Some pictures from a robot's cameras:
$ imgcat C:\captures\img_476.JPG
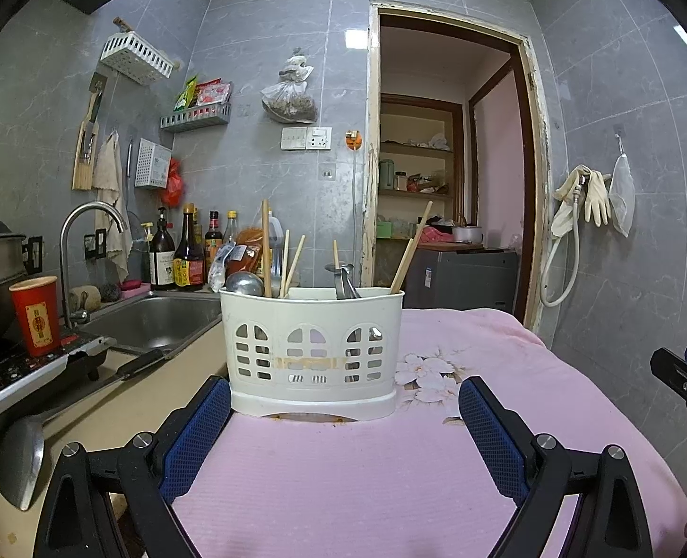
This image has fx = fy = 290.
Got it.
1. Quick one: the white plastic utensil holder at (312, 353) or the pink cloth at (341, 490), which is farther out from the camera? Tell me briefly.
I'd go with the white plastic utensil holder.
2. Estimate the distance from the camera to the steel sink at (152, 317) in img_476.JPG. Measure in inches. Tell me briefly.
About 27.4 inches.
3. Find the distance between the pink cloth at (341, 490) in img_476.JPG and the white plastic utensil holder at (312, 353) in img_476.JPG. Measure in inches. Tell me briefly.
It's about 4.9 inches.
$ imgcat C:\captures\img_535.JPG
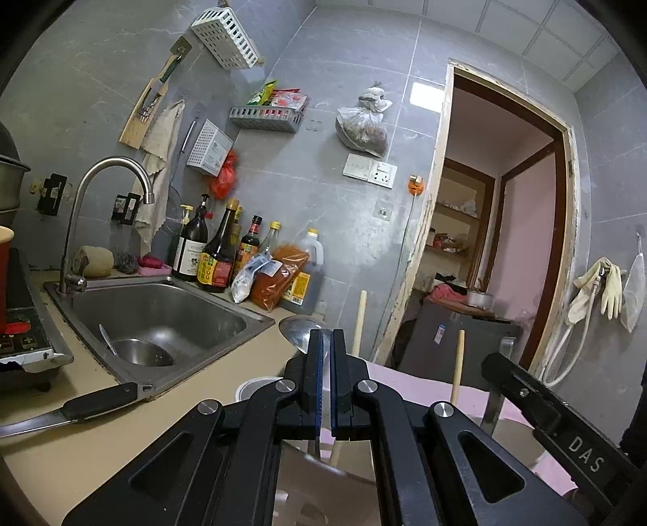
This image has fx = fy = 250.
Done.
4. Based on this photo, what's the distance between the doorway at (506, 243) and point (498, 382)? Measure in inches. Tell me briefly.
My estimate is 76.0 inches.
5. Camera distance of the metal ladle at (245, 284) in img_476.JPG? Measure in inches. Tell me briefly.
Around 12.0 inches.
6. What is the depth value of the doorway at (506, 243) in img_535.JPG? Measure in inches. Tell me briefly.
59.7 inches from the camera.
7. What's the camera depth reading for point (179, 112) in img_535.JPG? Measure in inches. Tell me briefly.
That's 19.3 inches.
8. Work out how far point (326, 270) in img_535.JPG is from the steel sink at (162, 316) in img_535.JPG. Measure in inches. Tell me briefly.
Roughly 20.4 inches.
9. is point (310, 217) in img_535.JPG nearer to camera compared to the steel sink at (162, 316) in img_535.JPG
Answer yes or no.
No.
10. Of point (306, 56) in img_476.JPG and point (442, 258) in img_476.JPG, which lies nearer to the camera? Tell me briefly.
I'd say point (306, 56) in img_476.JPG.
